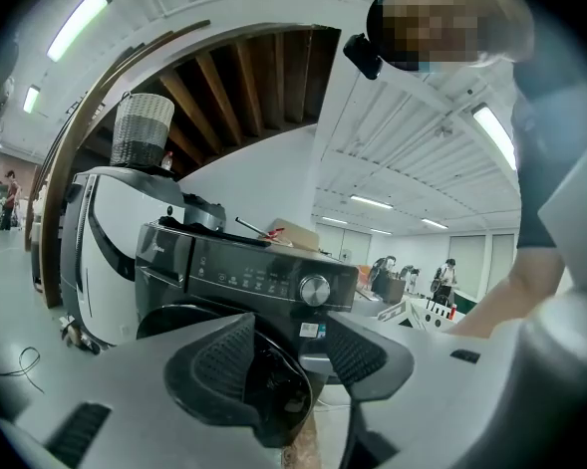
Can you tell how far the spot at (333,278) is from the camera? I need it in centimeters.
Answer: Approximately 31.5 centimeters
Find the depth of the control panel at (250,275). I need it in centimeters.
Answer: Approximately 30.0 centimeters
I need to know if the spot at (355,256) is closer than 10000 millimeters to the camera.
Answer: Yes
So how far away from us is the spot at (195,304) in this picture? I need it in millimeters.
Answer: Approximately 290 millimeters
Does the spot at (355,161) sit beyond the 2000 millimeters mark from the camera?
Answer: Yes
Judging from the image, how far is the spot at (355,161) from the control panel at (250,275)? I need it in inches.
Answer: Approximately 118.6 inches
